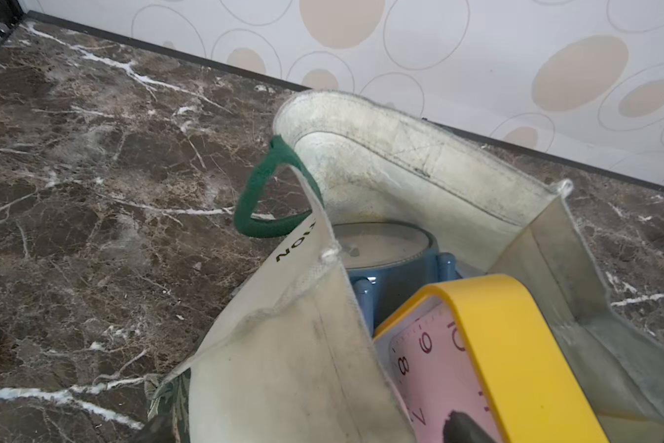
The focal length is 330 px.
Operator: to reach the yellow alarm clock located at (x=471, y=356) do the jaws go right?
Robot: Yes
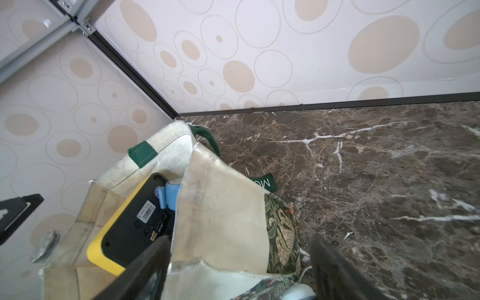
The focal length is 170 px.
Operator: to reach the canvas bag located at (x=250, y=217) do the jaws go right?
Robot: Yes
